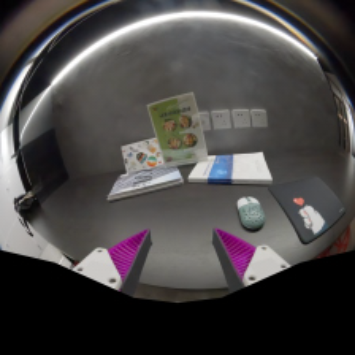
In this picture, how far from the camera is the spot at pixel x=176, y=252?
(A) 14.8 centimetres (B) 24.8 centimetres (C) 8.8 centimetres (D) 5.2 centimetres
-> B
In this picture, how far from the camera is the grey table located at x=175, y=222?
(A) 33.3 centimetres (B) 21.6 centimetres (C) 51.2 centimetres (D) 78.9 centimetres
-> A
In this picture, how far from the camera is the book located at x=146, y=186?
(A) 50.3 centimetres (B) 31.2 centimetres (C) 80.9 centimetres (D) 130.3 centimetres
-> A
In this picture, how far from the camera is the pale green-grey mouse located at x=251, y=211?
(A) 18.9 centimetres (B) 27.1 centimetres
-> B
In this picture, how far from the camera is the spot at pixel x=98, y=209?
(A) 43.5 centimetres (B) 28.8 centimetres
-> A
In this picture, how far from the camera is the spot at pixel x=146, y=171?
(A) 45.8 centimetres (B) 64.9 centimetres (C) 92.1 centimetres
-> B
Say the depth of the spot at pixel x=171, y=62.
(A) 102.2 centimetres (B) 49.6 centimetres (C) 210.9 centimetres
-> B
What is the distance between the camera and the spot at pixel x=259, y=216?
(A) 12.9 centimetres (B) 6.6 centimetres (C) 3.4 centimetres (D) 25.3 centimetres
-> D
